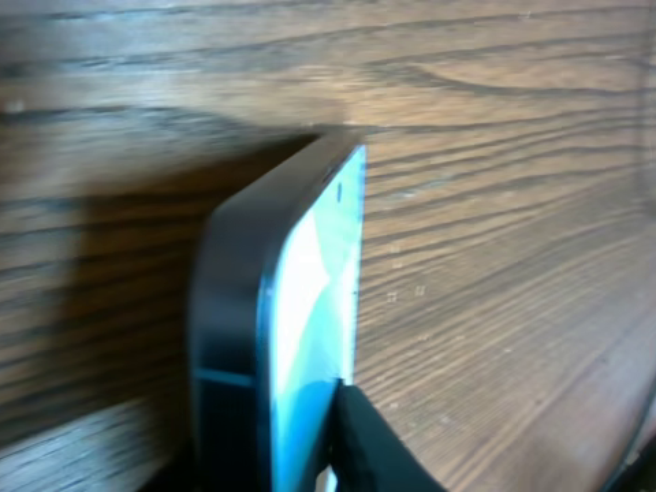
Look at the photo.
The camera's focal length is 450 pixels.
**sideways move needed to align with the phone (cm)? Answer in a sentence.**
For the fingers to line up with the phone, the hand should shift 0.3 cm to the left.

**What depth does the camera see the phone at (cm)? Answer in a sentence.**
By my estimate, the phone is 4.9 cm from the camera.

